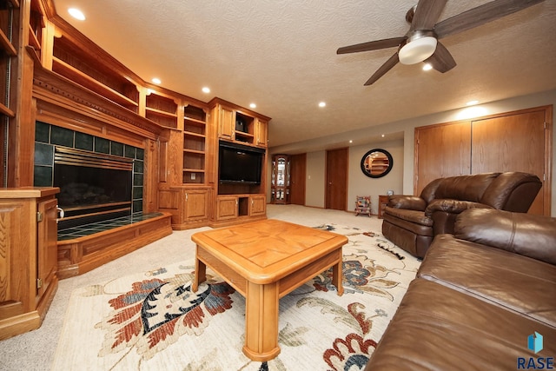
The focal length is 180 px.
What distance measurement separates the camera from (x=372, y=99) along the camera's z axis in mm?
3213

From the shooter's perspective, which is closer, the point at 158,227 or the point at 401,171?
the point at 158,227

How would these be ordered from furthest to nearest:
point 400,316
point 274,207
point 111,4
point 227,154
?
point 274,207 → point 227,154 → point 111,4 → point 400,316

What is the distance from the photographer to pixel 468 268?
860mm

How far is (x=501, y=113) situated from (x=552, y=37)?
1.71 m

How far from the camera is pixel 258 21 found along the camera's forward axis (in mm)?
1706

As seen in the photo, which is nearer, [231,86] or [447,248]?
[447,248]

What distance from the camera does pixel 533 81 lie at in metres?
2.57

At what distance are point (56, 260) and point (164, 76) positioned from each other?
8.03 feet

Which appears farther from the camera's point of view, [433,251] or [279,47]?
[279,47]

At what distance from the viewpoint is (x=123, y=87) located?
285 cm

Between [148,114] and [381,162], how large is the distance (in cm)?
556

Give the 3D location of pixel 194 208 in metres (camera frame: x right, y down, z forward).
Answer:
(-1.47, 0.41, 3.23)

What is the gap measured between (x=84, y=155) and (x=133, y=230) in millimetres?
1016

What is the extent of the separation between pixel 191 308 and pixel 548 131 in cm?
519

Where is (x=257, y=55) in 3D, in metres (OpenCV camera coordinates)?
(-0.24, -1.51, 2.15)

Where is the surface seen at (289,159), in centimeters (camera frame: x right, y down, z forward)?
(47, -104, 740)

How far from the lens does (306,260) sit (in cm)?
100

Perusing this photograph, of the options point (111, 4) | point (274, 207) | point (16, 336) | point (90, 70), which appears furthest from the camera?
point (274, 207)

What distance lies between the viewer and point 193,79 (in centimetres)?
270

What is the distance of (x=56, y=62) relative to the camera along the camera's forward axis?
187 centimetres

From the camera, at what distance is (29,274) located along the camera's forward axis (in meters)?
1.00

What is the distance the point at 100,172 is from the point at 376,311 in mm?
3242
